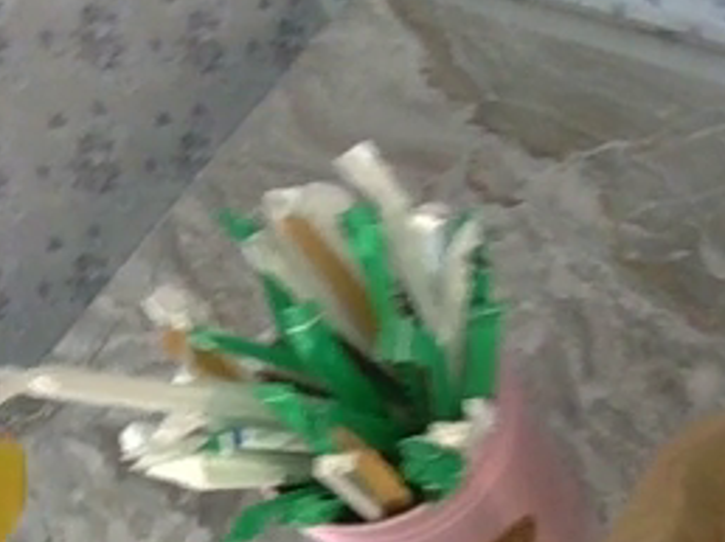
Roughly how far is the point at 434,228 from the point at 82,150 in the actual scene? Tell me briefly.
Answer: About 426 millimeters, straight-line.
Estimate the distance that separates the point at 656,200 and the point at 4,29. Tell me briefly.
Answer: Looks like 394 millimeters.
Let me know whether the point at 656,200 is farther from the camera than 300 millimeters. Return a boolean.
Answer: True
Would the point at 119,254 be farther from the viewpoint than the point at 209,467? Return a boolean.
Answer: True
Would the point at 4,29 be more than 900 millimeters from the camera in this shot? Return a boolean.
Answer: False
